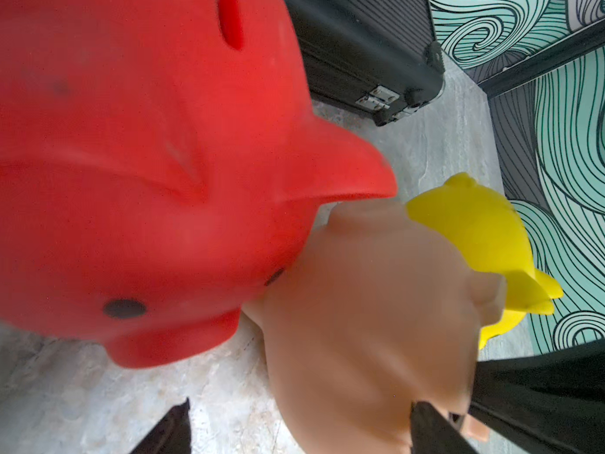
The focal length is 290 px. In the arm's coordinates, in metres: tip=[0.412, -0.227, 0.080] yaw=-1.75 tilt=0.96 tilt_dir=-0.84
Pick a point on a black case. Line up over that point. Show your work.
Black case: at (363, 19)
Going straight down, the gripper lands at: (208, 382)
Error right in the picture ≈ 0.055 m
Error up in the picture ≈ 0.192 m
Picture right, in the arm's axes = (cos(yaw), sin(yaw)) = (cos(-1.75), sin(-1.75)) = (-0.178, -0.984)
Picture up, in the arm's axes = (-sin(yaw), cos(yaw)) = (0.984, -0.178)
Move = error right · picture right + error up · picture up = 0.055 · (-0.178, -0.984) + 0.192 · (0.984, -0.178) = (0.179, -0.088) m
New position = tip + move = (0.412, -0.227) + (0.179, -0.088) = (0.591, -0.315) m
Length of the move = √(0.179² + (-0.088)²) = 0.199 m
Lined up to begin with (within 0.02 m)? 0.199 ≥ 0.02, so no
